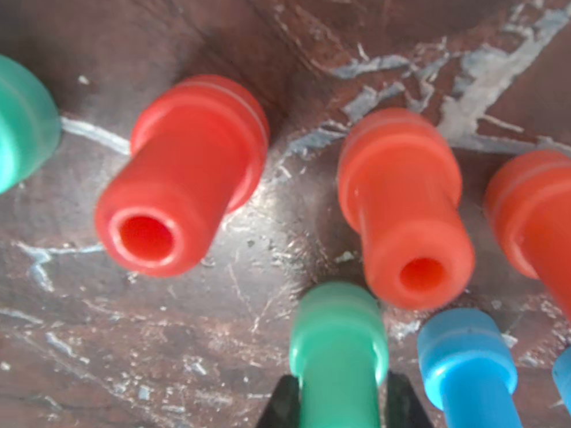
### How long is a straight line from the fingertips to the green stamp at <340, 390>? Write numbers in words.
one centimetre

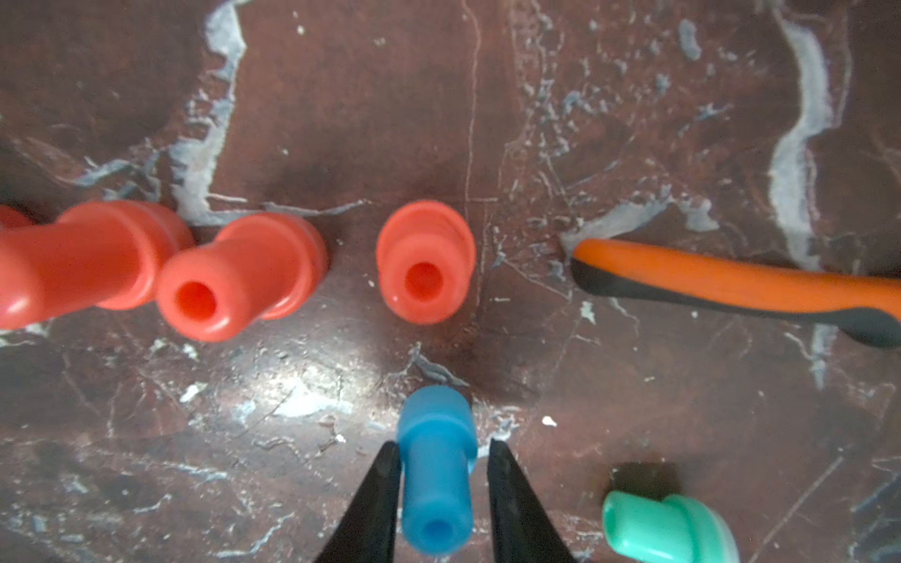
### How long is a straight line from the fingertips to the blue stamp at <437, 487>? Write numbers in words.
two centimetres

